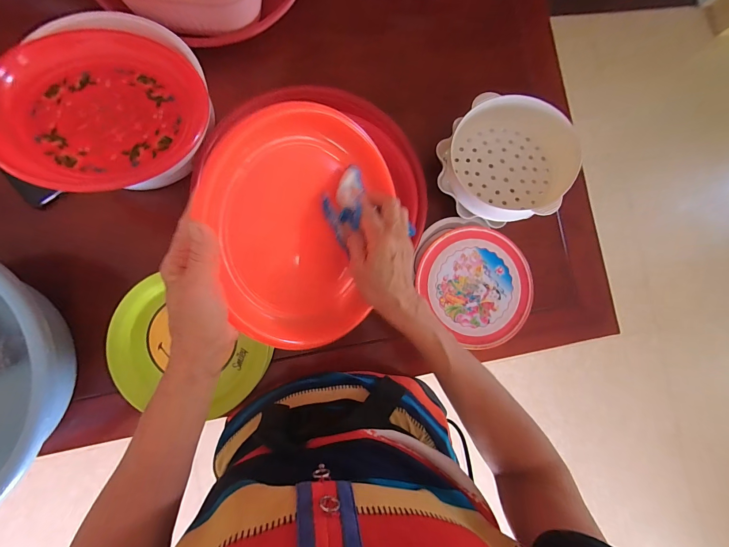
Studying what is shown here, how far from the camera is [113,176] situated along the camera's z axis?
1.204 ft

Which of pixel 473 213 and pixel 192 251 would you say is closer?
pixel 192 251

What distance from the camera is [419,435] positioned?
35.7cm

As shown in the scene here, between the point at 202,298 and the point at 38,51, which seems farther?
the point at 38,51

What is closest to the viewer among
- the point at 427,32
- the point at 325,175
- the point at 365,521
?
the point at 365,521

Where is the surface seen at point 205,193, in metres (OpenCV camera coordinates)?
(-0.122, -0.061, 0.243)

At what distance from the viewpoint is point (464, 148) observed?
19.24 inches

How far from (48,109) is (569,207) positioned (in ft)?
2.354

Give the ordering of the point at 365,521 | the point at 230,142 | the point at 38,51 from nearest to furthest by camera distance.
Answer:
1. the point at 365,521
2. the point at 230,142
3. the point at 38,51

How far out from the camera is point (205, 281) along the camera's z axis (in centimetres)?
23.6

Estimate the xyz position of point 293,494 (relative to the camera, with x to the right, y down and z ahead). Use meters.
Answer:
(-0.052, 0.162, 0.232)

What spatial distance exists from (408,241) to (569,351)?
1276 millimetres

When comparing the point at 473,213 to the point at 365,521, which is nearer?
the point at 365,521

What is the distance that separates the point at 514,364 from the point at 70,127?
138.9 cm

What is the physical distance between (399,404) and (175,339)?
9.70 inches

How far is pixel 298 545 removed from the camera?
0.638ft

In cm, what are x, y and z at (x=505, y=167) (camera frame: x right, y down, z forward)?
(21.2, -16.0, 47.9)

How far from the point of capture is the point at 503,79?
53.7 cm

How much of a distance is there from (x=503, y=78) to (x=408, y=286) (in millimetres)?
439

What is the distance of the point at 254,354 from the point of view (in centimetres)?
42.2

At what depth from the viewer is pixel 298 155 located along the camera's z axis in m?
0.302

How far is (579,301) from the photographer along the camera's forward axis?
0.518m
